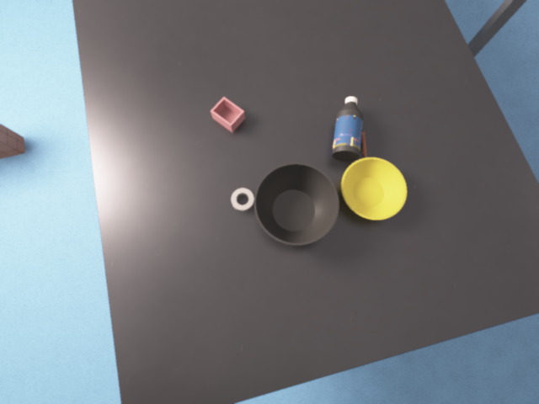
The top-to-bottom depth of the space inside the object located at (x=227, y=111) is 0.032 m.
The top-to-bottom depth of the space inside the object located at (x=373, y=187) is 0.040 m.
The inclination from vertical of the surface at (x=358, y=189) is 89°.
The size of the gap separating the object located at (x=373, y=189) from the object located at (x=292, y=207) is 0.027 m.
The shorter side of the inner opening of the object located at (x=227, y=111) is 0.046 m.
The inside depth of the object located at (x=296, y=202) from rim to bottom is 0.077 m.
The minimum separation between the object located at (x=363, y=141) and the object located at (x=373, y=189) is 0.028 m.
